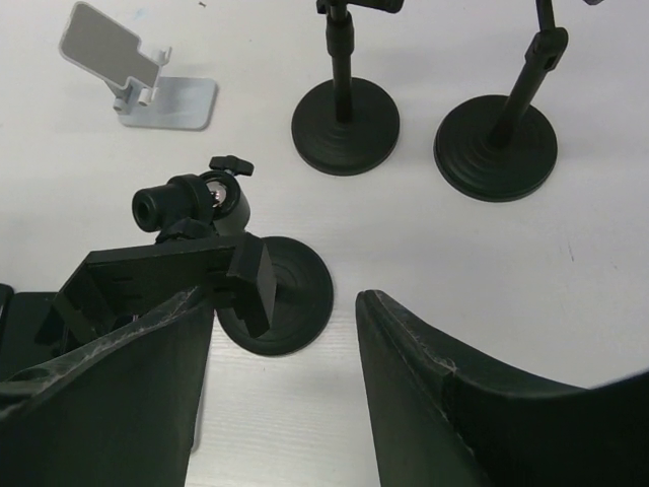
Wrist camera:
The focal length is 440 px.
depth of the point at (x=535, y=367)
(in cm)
Roughly 38.2 cm from the viewpoint.
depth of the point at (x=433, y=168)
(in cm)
Roughly 44.5 cm from the viewpoint.
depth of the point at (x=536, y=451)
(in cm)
Roughly 5.0 cm from the viewpoint.
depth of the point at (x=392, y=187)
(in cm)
Roughly 44.2 cm from the viewpoint.
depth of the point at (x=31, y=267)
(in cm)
Roughly 44.2 cm from the viewpoint.
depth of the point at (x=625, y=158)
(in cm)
Roughly 43.4 cm from the viewpoint.
